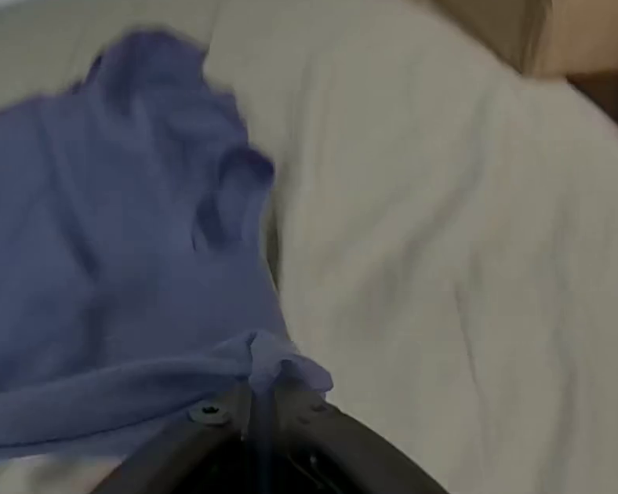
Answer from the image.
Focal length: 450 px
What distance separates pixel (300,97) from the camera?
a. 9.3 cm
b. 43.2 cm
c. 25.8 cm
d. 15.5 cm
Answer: b
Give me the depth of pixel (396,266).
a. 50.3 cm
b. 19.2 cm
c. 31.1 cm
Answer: c
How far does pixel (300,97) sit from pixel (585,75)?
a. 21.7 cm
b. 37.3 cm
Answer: b
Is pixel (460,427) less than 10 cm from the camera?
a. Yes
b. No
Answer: b
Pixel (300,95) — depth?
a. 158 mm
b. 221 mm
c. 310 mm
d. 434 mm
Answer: d
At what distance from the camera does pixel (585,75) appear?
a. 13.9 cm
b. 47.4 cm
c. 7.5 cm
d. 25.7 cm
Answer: b
